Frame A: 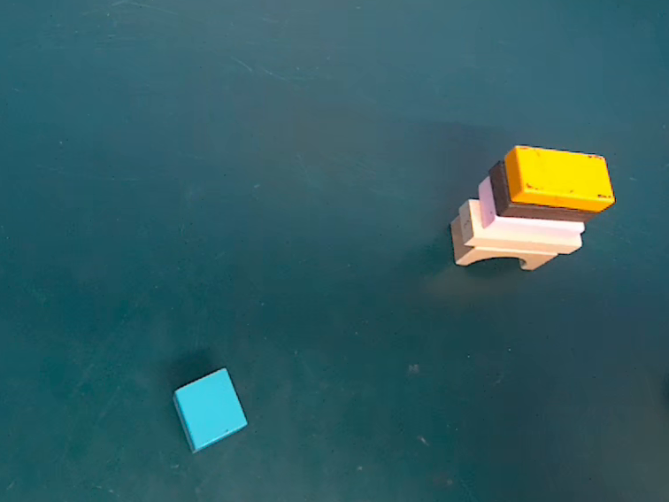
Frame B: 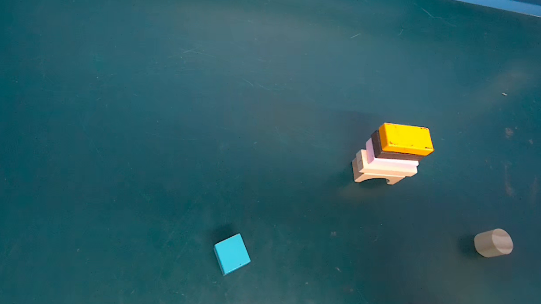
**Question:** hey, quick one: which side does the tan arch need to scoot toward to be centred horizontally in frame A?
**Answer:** Left.

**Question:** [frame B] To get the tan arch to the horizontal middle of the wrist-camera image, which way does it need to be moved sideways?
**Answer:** Left.

